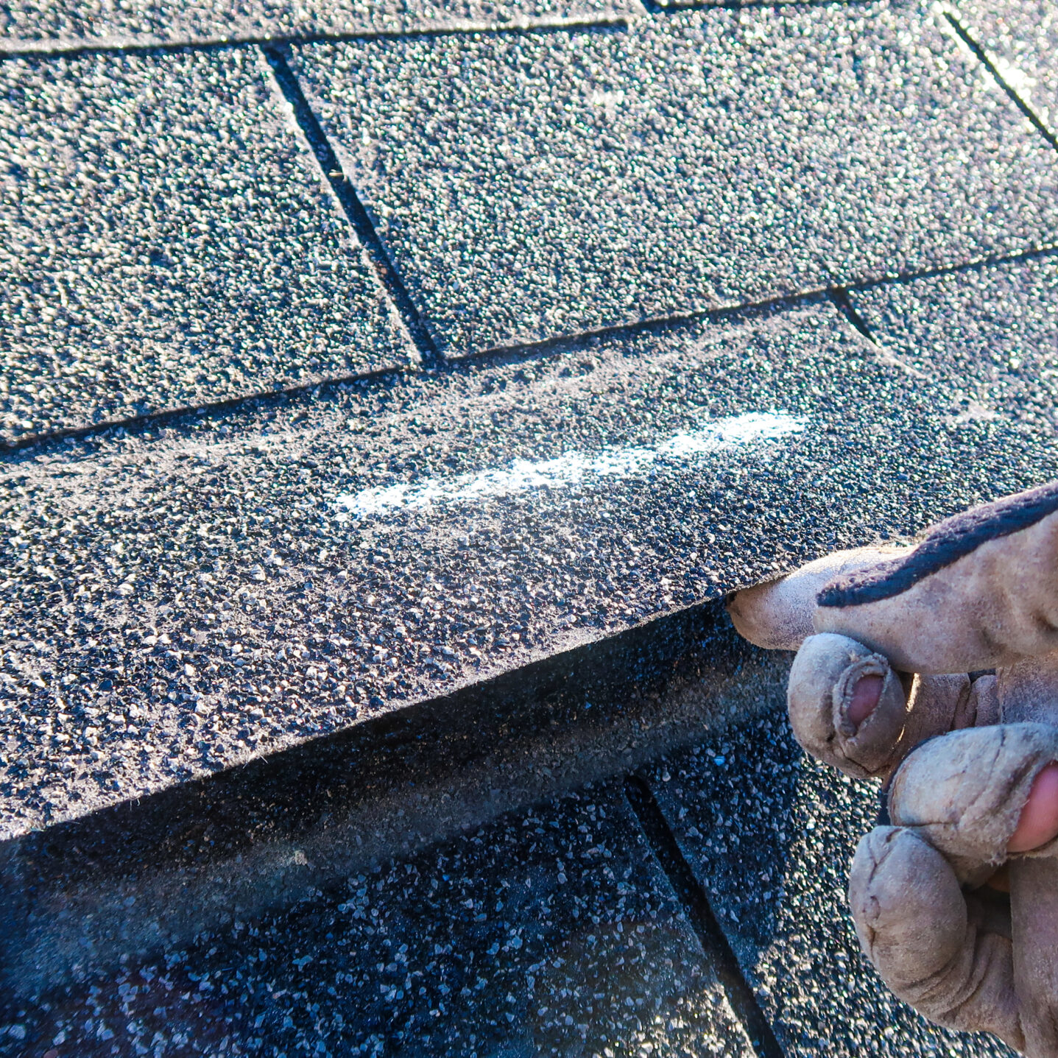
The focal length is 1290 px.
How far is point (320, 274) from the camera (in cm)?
37.2
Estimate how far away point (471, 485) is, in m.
0.34
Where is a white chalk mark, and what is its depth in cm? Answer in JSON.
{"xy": [570, 468], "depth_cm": 35.3}
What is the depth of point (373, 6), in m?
0.43
